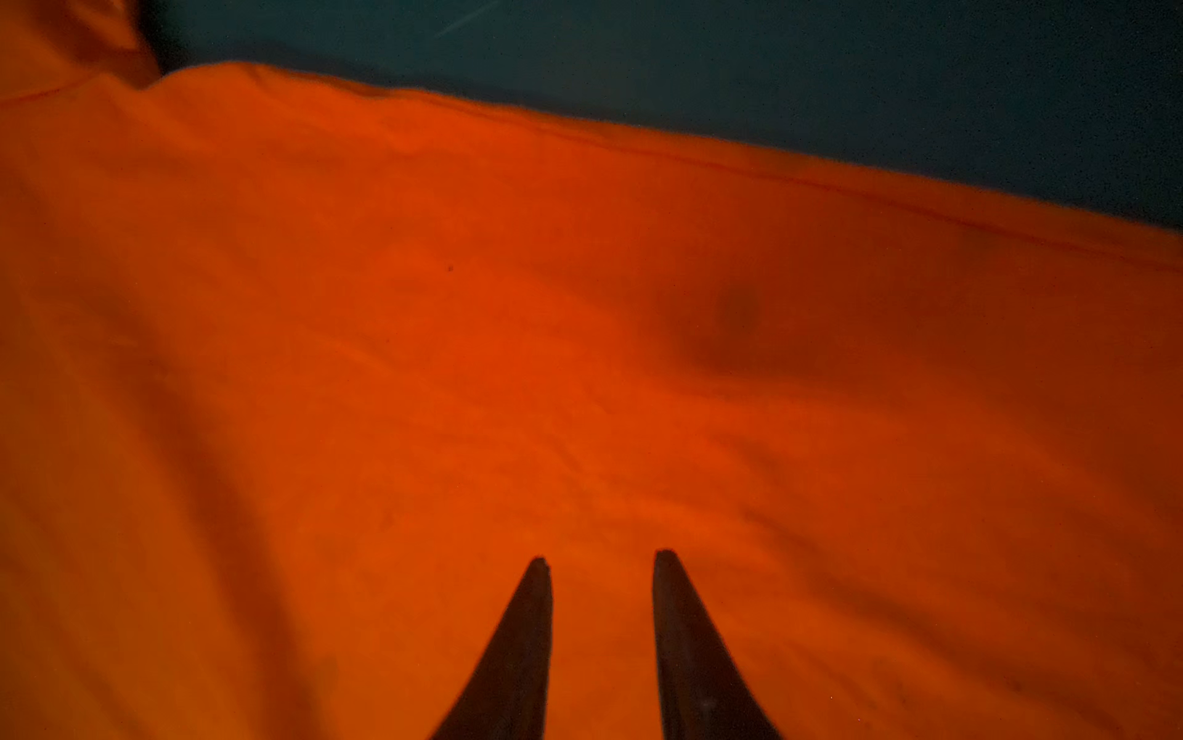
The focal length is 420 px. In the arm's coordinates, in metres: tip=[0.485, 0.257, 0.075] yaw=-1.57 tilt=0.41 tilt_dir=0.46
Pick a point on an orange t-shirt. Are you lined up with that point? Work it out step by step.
Orange t-shirt: pixel (400, 340)
Where the gripper would land: (614, 490)
Gap right in the image ≈ -0.080 m
Gap up in the image ≈ 0.049 m
Image right, in the arm's axes = (cos(yaw), sin(yaw)) = (cos(-1.57), sin(-1.57)) = (0.001, -1.000)
Image up, in the arm's axes = (-sin(yaw), cos(yaw)) = (1.000, 0.001)
Move = gap right × image right + gap up × image up = -0.080 × (0.001, -1.000) + 0.049 × (1.000, 0.001) = (0.049, 0.080) m
Target = tip + move = (0.485, 0.257) + (0.049, 0.080) = (0.534, 0.337) m
Length of the move = √(0.049² + 0.080²) = 0.094 m
Lined up (within 0.02 m)? 0.094 ≥ 0.02, so no
